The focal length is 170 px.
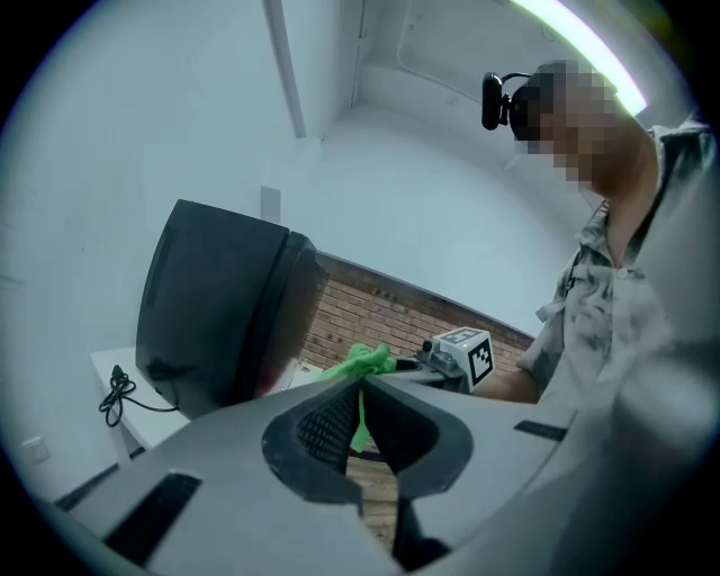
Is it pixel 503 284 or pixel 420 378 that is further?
pixel 503 284

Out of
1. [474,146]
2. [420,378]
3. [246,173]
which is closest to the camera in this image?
[420,378]

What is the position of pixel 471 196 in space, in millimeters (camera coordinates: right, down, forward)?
(1030, -866, 1288)

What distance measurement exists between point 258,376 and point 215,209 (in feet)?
1.166

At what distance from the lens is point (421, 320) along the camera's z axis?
1.245m

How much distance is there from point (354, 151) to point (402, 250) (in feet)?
3.184

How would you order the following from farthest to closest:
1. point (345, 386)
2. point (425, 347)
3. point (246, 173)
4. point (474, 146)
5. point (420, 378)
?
point (474, 146), point (246, 173), point (425, 347), point (420, 378), point (345, 386)

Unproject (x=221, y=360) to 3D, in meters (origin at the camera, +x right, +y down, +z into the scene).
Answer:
(-0.270, 0.138, 0.263)

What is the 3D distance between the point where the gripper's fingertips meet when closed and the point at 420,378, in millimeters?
113

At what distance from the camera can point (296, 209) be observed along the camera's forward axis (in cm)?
111.3

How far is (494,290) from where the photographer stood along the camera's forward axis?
121.0 centimetres

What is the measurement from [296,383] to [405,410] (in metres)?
0.770

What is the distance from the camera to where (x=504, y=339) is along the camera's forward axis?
1.270 m

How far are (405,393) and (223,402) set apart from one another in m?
0.400

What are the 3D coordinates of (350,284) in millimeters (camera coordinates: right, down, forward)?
(-71, -43, 1238)

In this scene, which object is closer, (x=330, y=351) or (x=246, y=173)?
(x=246, y=173)

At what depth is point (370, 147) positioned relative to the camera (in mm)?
1235

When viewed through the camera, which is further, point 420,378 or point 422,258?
point 422,258

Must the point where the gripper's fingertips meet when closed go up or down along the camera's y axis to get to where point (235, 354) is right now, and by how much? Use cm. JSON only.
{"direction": "down", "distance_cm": 6.9}

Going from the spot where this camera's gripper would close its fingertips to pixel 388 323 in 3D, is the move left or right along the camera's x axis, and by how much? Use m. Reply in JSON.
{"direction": "right", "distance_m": 0.202}

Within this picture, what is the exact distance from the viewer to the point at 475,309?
1.187m

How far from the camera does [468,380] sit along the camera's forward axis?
7.42 inches

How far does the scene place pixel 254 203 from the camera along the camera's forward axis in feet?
2.877

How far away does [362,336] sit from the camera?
1203 mm

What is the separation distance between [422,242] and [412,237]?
83mm

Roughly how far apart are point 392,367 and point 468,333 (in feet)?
0.441

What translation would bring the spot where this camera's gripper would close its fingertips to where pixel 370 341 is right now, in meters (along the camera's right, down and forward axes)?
(0.069, 0.321, 1.093)
